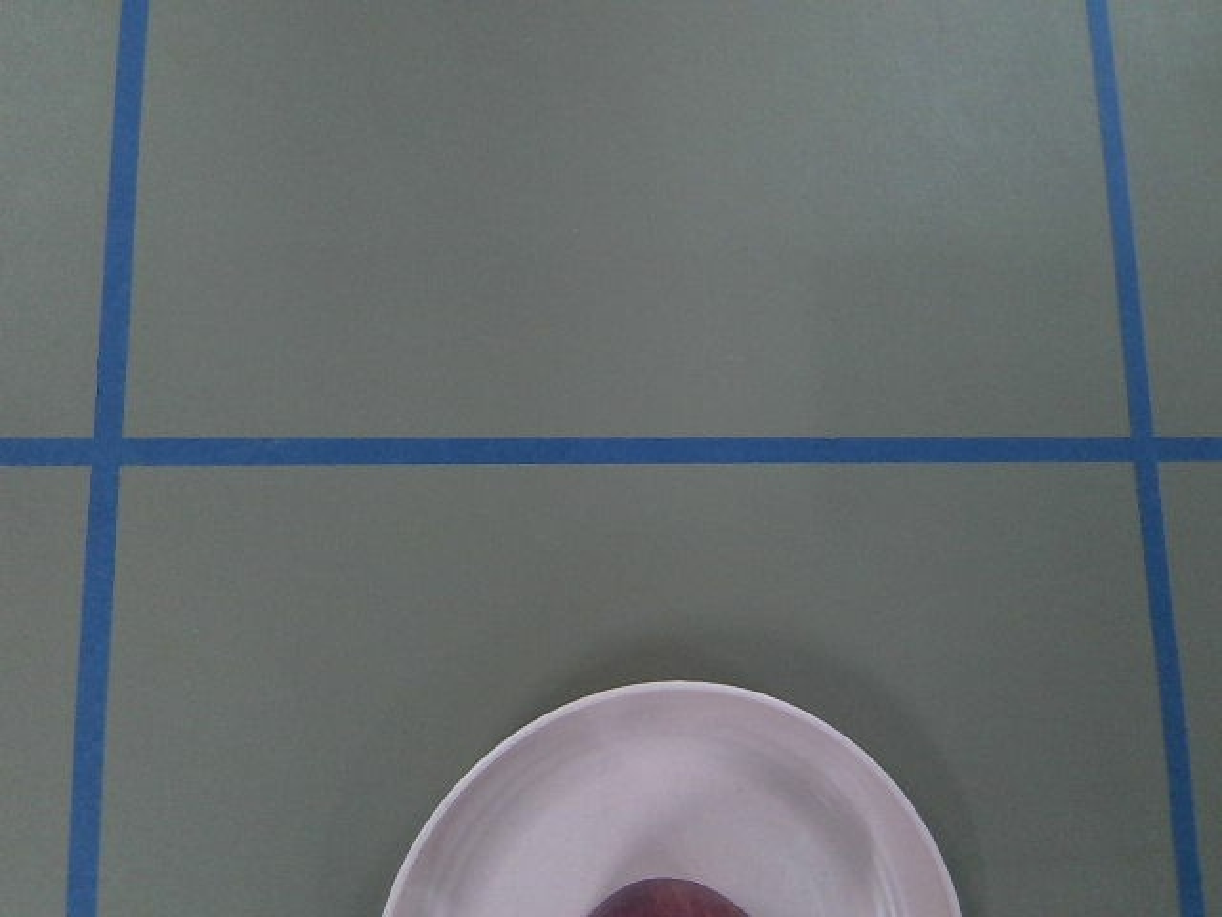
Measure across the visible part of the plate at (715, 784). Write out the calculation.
True size ≈ 15.9 cm
Edges: (445, 799), (905, 799)
Size in pixels = 905 - 445 = 460 px
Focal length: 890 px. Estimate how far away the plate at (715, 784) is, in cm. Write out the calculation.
Distance = focal length · true size / size in pixels = 890 · 15.9 / 460 = 30.8 cm
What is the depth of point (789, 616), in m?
0.340
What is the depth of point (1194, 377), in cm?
37.1
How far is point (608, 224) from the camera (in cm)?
35.4
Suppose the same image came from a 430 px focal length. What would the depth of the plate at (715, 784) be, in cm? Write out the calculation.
Distance = focal length · true size / size in pixels = 430 · 15.9 / 460 = 14.9 cm
